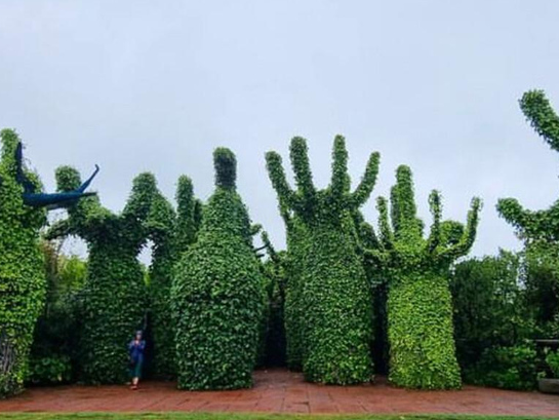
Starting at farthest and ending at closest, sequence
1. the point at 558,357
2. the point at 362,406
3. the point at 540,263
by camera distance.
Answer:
the point at 540,263
the point at 558,357
the point at 362,406

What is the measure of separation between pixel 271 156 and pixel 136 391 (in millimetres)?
5833

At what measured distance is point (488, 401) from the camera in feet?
29.5

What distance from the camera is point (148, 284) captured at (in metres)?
13.0

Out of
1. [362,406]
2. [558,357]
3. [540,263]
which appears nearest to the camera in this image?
[362,406]

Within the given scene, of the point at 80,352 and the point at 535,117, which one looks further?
the point at 80,352

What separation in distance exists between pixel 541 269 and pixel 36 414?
503 inches

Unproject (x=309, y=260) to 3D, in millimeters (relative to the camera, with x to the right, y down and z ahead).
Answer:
(677, 1161, 11728)

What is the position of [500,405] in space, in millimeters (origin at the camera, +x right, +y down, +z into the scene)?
(3594, 3186, 8449)

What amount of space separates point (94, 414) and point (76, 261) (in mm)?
11232

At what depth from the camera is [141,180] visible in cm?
1206

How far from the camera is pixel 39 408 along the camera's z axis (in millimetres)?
7633

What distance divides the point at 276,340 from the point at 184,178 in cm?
709

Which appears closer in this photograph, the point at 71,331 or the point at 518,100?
the point at 518,100

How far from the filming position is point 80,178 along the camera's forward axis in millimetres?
11953

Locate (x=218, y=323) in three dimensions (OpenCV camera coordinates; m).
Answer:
(-1.24, 2.32, 10.26)

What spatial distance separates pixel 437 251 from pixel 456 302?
2.22m

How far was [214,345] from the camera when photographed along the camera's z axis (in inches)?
402

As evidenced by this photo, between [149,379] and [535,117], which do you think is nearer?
[535,117]

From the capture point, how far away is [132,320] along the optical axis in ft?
38.1

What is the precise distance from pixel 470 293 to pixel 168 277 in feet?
24.0

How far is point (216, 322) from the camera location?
1028 centimetres

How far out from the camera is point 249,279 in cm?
1068
